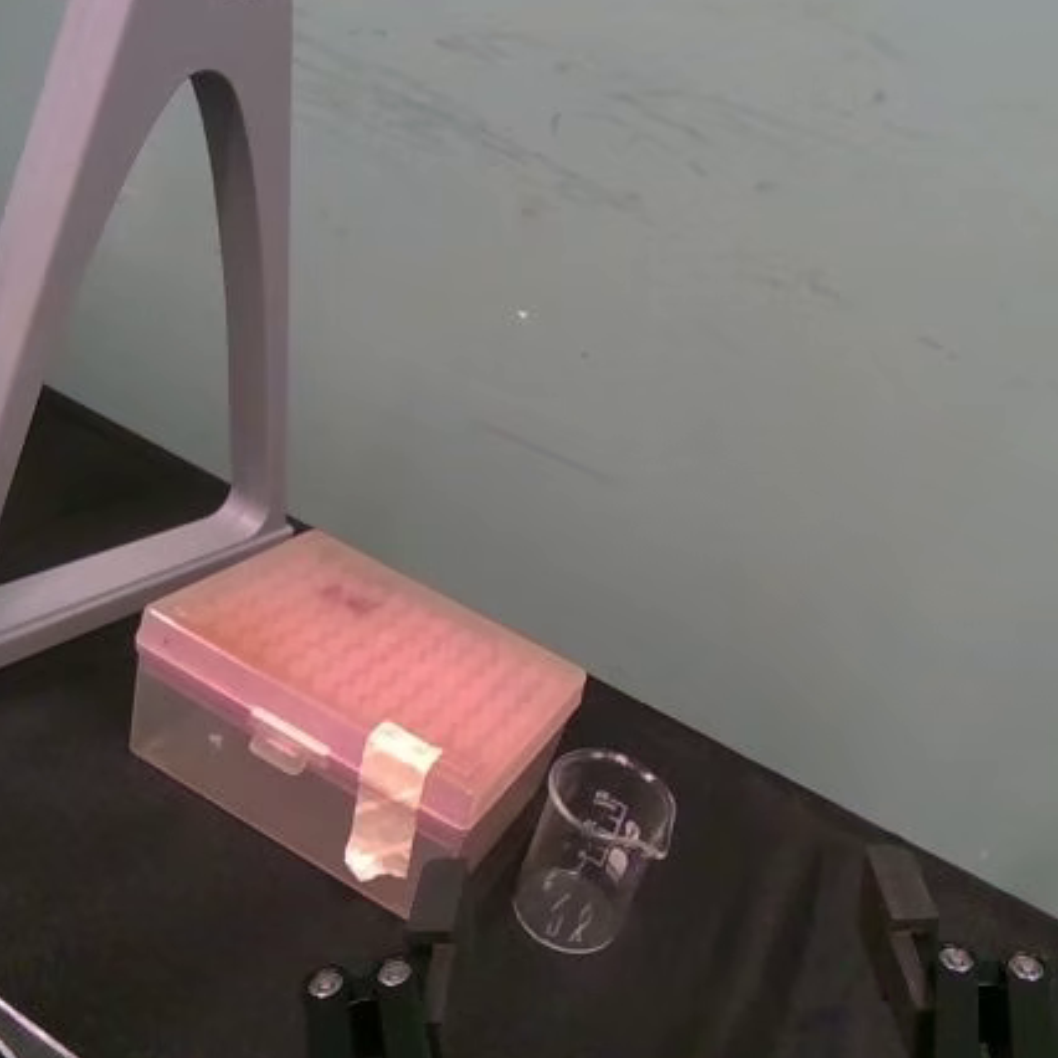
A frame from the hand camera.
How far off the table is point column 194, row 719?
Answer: 2.8cm.
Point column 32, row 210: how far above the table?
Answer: 14.8cm.
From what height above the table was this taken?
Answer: 23.1cm.
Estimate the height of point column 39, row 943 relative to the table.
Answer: 0.0cm.
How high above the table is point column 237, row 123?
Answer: 17.8cm.
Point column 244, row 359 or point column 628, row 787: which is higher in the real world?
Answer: Point column 244, row 359.
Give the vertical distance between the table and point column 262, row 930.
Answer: 0.0cm.
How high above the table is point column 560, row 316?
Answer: 6.9cm.
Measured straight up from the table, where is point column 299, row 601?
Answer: 5.1cm.
